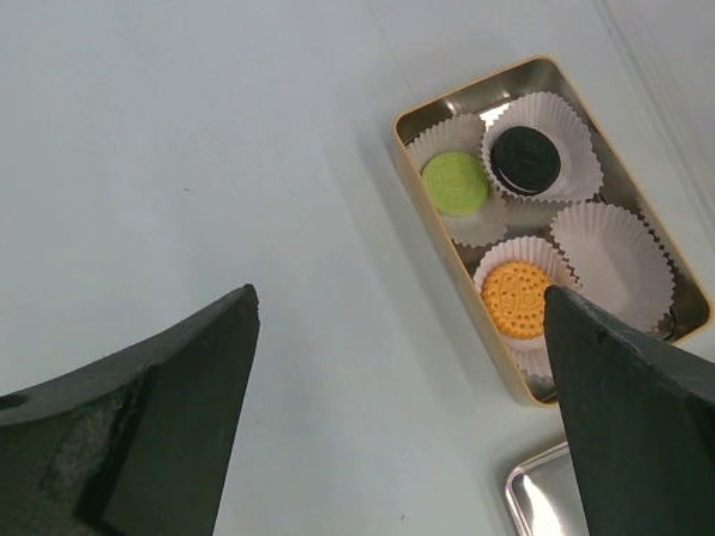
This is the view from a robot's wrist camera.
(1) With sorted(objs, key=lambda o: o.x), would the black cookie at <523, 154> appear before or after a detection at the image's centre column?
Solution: After
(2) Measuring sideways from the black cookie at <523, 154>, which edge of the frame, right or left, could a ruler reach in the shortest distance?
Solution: Right
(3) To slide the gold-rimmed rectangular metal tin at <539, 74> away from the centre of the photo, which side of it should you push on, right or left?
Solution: Left
